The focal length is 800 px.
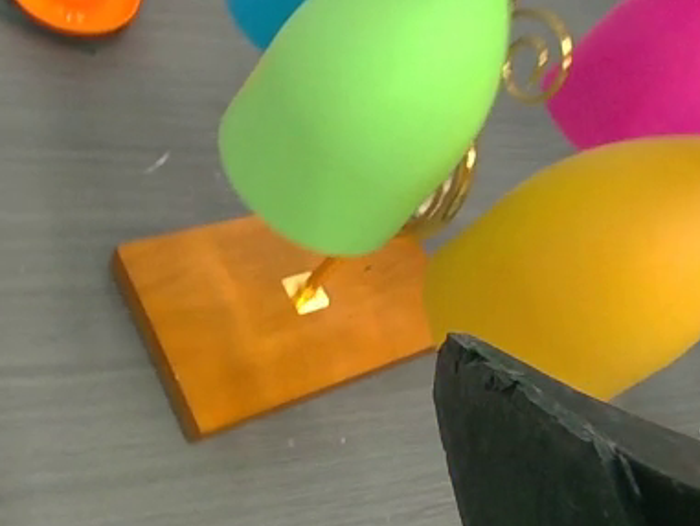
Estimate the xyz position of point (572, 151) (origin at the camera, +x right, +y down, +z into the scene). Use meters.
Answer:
(0.194, -0.100, 0.750)

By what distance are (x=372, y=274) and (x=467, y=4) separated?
11.89 inches

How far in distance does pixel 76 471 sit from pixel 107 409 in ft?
0.126

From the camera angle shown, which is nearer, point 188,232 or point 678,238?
point 678,238

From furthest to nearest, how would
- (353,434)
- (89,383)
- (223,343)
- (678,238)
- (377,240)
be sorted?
(353,434), (223,343), (89,383), (377,240), (678,238)

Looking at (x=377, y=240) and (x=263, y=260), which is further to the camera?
(x=263, y=260)

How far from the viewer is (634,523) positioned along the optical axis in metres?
0.087

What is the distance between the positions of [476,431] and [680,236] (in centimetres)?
14.9

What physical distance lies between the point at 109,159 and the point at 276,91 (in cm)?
26.9

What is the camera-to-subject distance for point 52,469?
38.1 cm

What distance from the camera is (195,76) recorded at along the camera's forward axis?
57.8 cm

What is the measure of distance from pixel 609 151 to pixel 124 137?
1.106ft

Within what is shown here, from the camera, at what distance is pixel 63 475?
1.255 ft

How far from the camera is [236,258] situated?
48.2cm

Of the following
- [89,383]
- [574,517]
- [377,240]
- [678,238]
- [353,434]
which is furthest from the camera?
[353,434]

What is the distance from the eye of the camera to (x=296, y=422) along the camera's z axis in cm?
46.6

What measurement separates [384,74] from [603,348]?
11.0 cm

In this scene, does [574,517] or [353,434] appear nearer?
[574,517]

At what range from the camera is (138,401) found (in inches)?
16.66

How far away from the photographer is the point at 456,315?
0.285 m

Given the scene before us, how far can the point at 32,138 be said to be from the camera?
478mm

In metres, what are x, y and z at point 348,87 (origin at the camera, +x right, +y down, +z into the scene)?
(-0.001, -0.054, 0.247)

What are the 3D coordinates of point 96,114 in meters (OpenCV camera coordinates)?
(-0.170, -0.100, 0.514)
